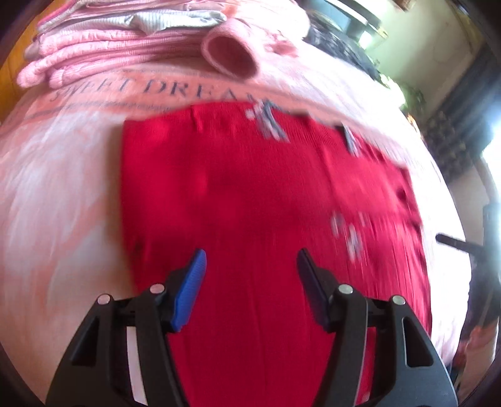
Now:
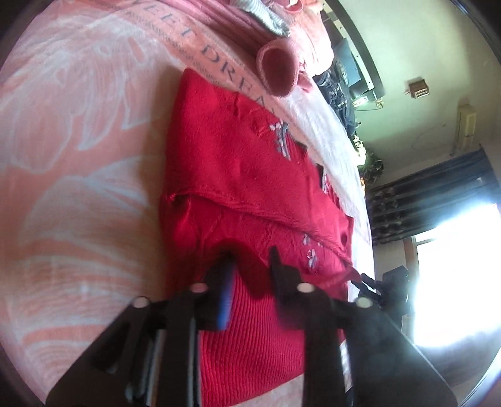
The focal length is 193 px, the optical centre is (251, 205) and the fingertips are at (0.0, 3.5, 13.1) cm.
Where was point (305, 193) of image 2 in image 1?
[318, 169]
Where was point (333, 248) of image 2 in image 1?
[386, 213]
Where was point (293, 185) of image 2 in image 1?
[295, 168]
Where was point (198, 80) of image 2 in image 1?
[134, 124]
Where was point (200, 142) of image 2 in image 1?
[148, 183]
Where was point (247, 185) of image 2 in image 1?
[220, 199]
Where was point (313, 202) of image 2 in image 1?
[335, 174]
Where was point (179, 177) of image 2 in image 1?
[130, 227]
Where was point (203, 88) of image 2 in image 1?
[142, 127]
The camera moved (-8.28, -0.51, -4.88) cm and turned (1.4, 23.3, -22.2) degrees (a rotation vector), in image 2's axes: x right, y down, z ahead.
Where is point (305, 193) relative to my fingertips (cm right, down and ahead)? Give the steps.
In image 1: (318, 169)
Lens distortion: small
Without the rotation = (318, 169) rotated by (-1.4, -23.3, 22.2) degrees = (246, 187)
Disparity in x = 246 − 305 = -59 px
Pixels from centre = 246 − 251 = -5 px
Depth = (focal length × move right − pixels from centre × move ahead) / disparity = (193 × (-8.28) − (-5) × (-4.88)) / (-59) = (-1598.04 − 24.4) / (-59) = -1622.44 / (-59) = 27.5 cm
Right of the camera ≈ 7.9 cm
Down from the camera ≈ -1.8 cm
From the fingertips = (right, down, depth) − fingertips = (7.9, -1.8, 27.5) − (0.0, 3.5, 13.1) = (7.9, -5.3, 14.4) cm
Is that point where the fingertips would close? no
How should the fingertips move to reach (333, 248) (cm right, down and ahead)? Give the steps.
In image 1: (386, 213)
Lens distortion: too large to triangulate
Depth by eye ≈ 33.9 cm
Right of the camera ≈ 15.6 cm
Down from the camera ≈ 8.1 cm
From the fingertips = (right, down, depth) − fingertips = (15.6, 8.1, 33.9) − (0.0, 3.5, 13.1) = (15.6, 4.6, 20.8) cm
Is that point where the fingertips would close? no
